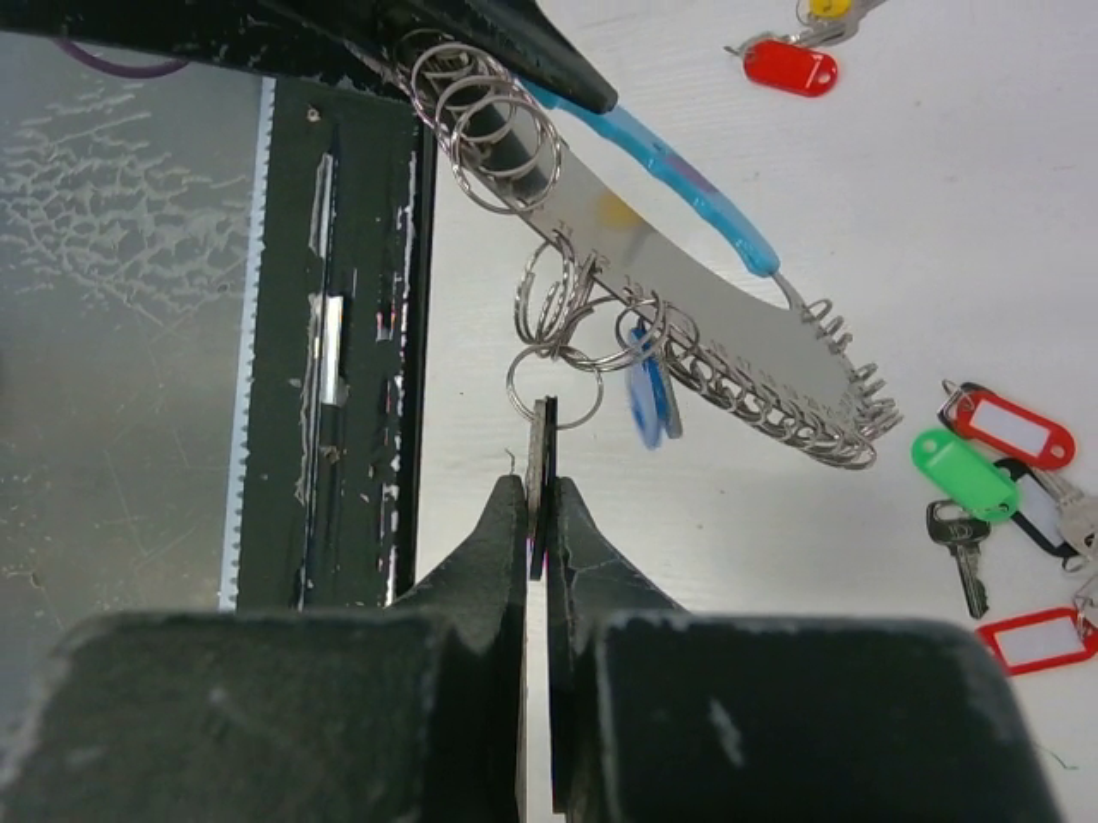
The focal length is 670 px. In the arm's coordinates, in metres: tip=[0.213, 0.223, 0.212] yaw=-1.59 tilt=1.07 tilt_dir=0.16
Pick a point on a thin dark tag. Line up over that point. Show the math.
Thin dark tag: pixel (542, 439)
Where the gripper would land: (670, 503)
Error right in the image ~ 0.009 m, ignoring height (the point only appears left of the landing spot because of the viewpoint)
Error up in the image ~ 0.008 m
Image right, in the arm's axes = (cos(yaw), sin(yaw)) = (cos(-1.59), sin(-1.59)) = (-0.019, -1.000)
Image up, in the arm's axes = (-sin(yaw), cos(yaw)) = (1.000, -0.019)
Move = error right * image right + error up * image up = 0.009 * (-0.019, -1.000) + 0.008 * (1.000, -0.019) = (0.008, -0.009) m
Goal = tip + move = (0.213, 0.223) + (0.008, -0.009) = (0.221, 0.214) m
Length of the move = sqrt(0.008**2 + (-0.009)**2) = 0.012 m
Lined up to begin with (within 0.02 m)? 0.012 < 0.02, so yes
